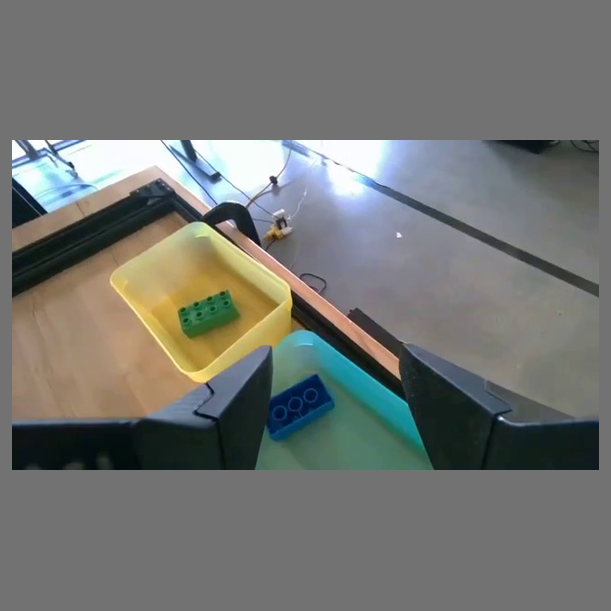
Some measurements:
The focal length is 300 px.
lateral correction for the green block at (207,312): left
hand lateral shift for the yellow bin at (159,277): left 20.7 cm
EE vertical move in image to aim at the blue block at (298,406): down
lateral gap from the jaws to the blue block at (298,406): left 2.3 cm
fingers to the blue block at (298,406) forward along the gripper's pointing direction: 12.9 cm
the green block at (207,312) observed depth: 34.8 cm
